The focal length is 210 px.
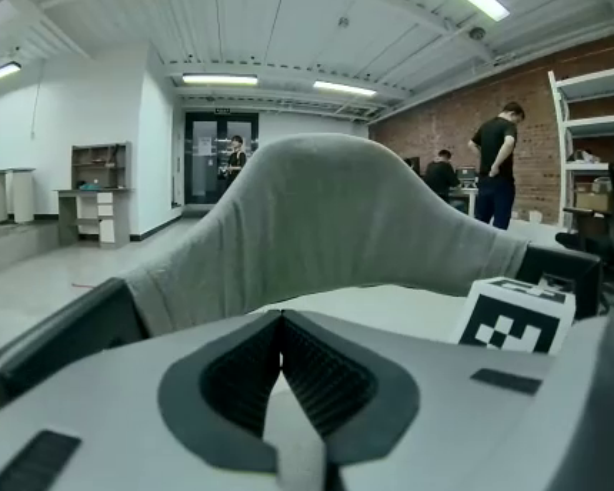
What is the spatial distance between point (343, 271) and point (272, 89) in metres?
4.469

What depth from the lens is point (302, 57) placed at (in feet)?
8.556

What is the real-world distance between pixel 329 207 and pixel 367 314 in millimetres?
1090

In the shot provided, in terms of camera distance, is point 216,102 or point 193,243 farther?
point 216,102

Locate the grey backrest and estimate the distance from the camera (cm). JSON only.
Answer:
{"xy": [319, 216], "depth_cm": 33.6}

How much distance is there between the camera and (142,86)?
5.865 feet

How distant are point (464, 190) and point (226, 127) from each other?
434.4cm

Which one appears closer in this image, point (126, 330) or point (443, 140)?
point (126, 330)

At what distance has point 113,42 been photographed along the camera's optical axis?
4.509 feet

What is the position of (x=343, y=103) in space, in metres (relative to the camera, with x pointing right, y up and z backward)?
(0.851, 2.957, -3.934)

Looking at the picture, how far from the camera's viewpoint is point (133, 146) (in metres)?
1.982

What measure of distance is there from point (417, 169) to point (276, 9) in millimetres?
3384

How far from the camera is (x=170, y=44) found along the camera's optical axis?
6.006ft

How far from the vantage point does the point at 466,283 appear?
1.023 ft

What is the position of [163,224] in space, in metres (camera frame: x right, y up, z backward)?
(-2.403, 0.279, -3.142)

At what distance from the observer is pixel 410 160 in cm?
368.4

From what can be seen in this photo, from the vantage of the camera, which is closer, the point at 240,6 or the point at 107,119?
the point at 240,6

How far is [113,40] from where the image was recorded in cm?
135.1
